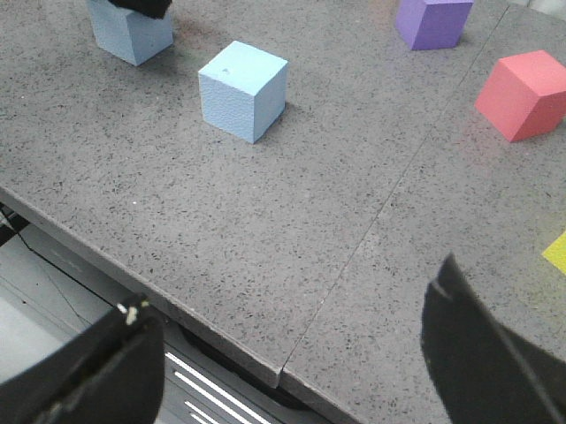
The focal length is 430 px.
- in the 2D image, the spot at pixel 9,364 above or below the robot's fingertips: below
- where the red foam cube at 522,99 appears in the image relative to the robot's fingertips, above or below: above
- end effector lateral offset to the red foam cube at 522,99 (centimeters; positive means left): -22.8
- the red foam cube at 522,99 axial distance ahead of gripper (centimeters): 33.6
